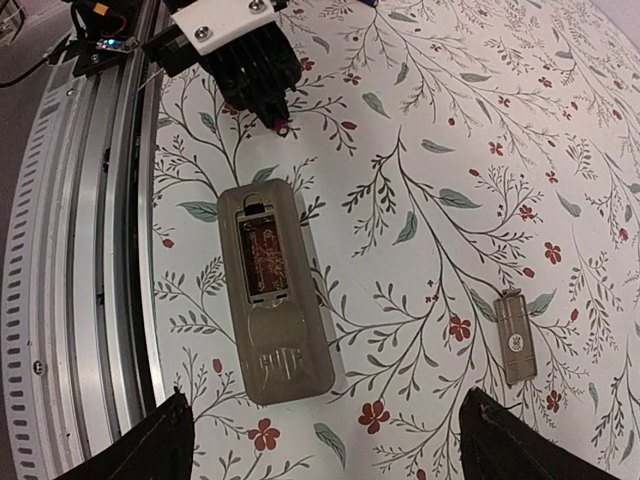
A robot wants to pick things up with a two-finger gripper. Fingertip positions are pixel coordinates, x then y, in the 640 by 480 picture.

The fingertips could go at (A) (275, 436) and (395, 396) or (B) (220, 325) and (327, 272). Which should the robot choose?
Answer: B

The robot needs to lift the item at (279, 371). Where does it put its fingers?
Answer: [[214, 299], [330, 275]]

